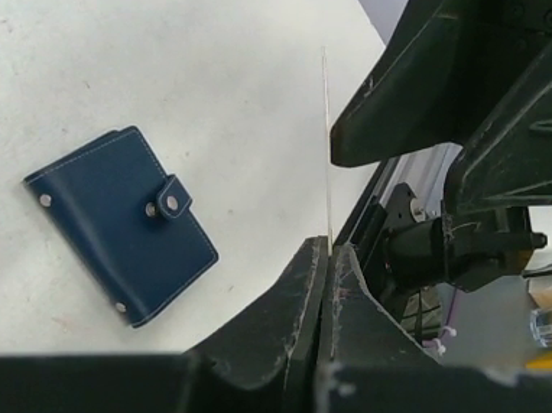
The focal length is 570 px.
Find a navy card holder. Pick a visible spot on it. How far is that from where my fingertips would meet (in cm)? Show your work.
Where the fingertips would meet: pixel (329, 255), depth ≈ 14.9 cm
Navy card holder: pixel (124, 215), depth ≈ 33.4 cm
Forward = object depth − fingertip depth = 33.4 − 14.9 = 18.5 cm
Right of the fingertips ≈ -12.7 cm
Down from the fingertips ≈ -0.2 cm
Total distance = √(forward² + right² + down²) = √(18.5² + (-12.7)² + (-0.2)²) = 22.4 cm
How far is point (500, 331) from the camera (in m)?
0.727
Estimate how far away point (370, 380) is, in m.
0.033
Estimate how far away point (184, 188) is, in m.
0.372
